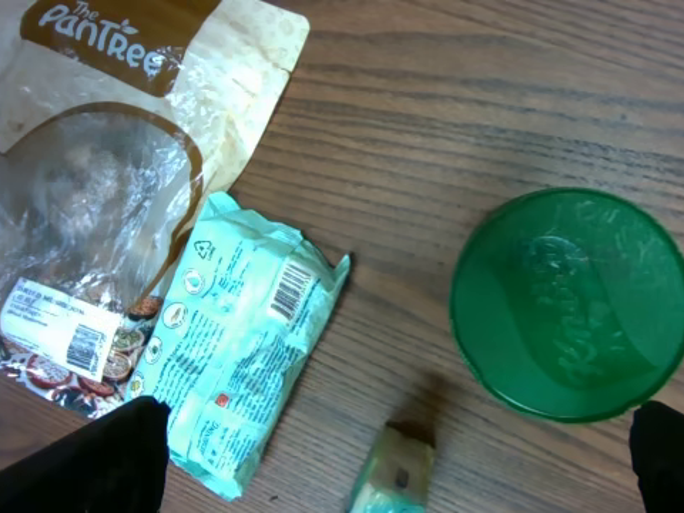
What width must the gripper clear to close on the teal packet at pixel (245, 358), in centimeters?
7.3 cm

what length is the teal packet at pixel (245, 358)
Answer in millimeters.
124 mm

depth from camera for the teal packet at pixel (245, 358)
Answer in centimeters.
21.4 cm

